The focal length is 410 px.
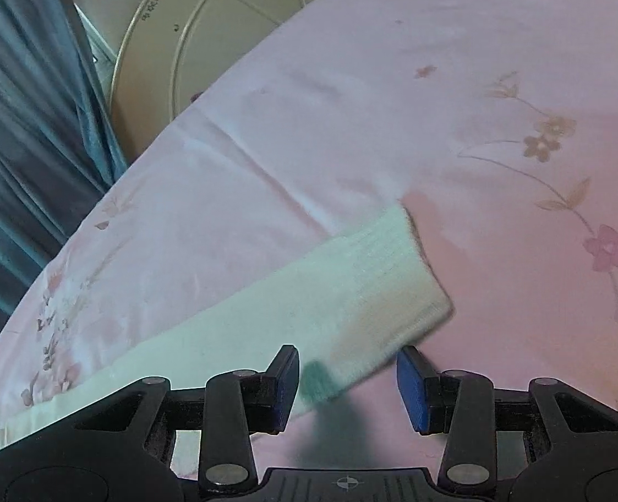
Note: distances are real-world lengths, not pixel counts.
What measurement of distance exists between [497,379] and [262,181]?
22.4 cm

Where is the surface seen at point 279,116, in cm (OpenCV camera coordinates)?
(-2.8, -12.0, 35.4)

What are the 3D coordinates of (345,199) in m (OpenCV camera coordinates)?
(0.021, -0.029, 0.230)

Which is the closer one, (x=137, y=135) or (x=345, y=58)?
(x=345, y=58)

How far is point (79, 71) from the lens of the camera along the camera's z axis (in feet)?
3.903

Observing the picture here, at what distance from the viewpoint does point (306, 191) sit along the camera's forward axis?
25.8cm

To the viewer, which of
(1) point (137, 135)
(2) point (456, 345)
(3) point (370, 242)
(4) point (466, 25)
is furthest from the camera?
(1) point (137, 135)

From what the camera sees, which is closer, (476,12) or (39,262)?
(476,12)

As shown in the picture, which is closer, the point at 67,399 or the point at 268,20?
the point at 67,399

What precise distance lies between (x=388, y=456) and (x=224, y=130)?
36.9cm

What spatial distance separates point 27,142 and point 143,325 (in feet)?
4.555

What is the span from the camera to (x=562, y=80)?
182 mm

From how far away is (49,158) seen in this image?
4.197 ft

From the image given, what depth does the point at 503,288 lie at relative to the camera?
0.468 feet

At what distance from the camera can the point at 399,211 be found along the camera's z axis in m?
0.199

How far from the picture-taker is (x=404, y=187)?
20.7 centimetres

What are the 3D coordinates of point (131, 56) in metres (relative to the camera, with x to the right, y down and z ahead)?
(-0.672, -0.711, 1.296)

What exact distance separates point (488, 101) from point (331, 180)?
0.349 feet

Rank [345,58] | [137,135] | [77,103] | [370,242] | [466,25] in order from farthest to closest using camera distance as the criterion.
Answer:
[137,135] > [77,103] > [345,58] > [466,25] > [370,242]

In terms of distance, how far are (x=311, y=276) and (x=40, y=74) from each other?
4.930 ft

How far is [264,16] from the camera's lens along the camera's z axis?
1.460 m

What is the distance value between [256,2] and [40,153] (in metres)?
1.015

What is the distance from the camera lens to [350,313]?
0.180 m
